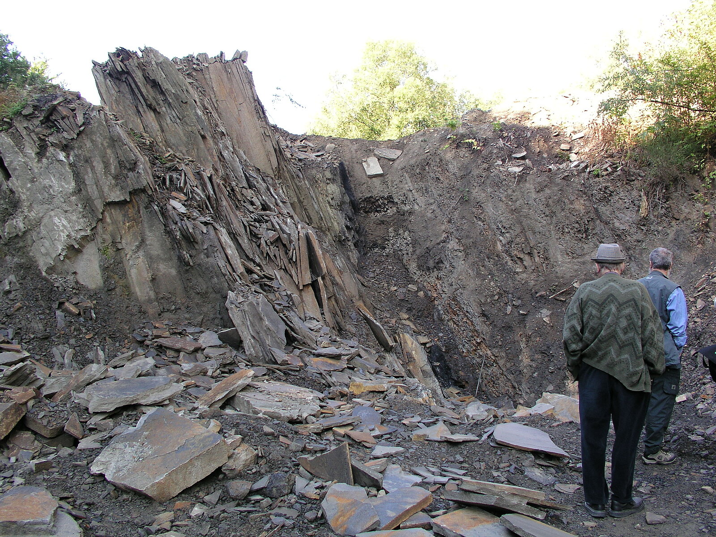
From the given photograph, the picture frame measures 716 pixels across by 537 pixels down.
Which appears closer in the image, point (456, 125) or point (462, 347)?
point (462, 347)

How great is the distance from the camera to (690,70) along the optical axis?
29.0ft

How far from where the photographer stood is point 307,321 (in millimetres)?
7953

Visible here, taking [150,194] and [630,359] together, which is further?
[150,194]

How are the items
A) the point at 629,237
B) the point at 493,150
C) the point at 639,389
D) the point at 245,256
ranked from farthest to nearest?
the point at 493,150
the point at 629,237
the point at 245,256
the point at 639,389

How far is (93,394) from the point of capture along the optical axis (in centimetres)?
420

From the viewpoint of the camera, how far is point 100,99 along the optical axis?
365 inches

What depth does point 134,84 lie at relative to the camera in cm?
925

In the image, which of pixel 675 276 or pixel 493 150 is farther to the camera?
pixel 493 150

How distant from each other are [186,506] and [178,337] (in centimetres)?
383

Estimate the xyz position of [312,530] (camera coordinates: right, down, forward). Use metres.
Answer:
(-0.29, 1.70, 2.76)

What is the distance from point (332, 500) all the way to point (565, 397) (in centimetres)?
416

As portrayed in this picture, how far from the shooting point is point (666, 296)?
4059 millimetres

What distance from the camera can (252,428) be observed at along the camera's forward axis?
3967 millimetres

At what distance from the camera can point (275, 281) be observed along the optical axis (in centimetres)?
802

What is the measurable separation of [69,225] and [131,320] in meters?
1.79

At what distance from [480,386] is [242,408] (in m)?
6.86

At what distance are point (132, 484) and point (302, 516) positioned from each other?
1.26 metres

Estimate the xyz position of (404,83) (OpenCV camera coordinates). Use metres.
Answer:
(2.26, -8.90, 20.52)

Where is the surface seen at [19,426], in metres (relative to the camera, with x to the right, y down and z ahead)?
(-2.99, 1.39, 3.75)

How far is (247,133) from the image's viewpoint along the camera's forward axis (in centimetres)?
1154

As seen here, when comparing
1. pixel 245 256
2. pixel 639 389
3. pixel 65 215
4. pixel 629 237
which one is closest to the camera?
pixel 639 389

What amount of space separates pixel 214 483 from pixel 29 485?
4.27ft
